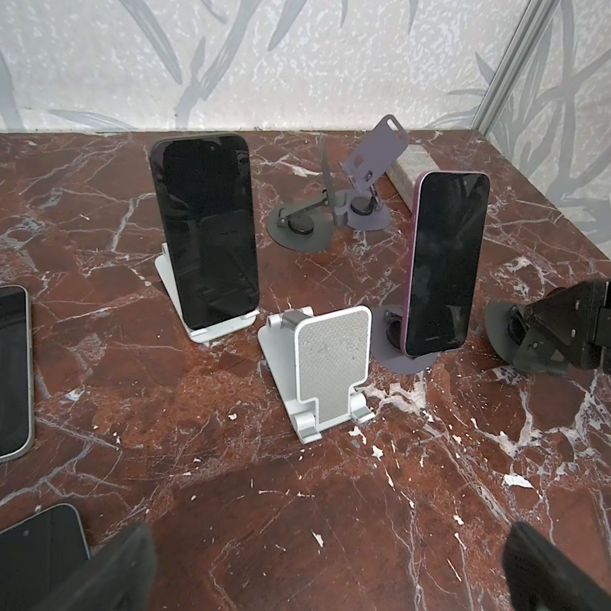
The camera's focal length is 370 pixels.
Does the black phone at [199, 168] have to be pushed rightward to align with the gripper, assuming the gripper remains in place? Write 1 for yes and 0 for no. 1
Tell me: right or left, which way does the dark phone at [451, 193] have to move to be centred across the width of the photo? left
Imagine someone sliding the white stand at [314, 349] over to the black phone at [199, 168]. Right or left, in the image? left
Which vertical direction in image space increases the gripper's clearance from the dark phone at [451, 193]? down
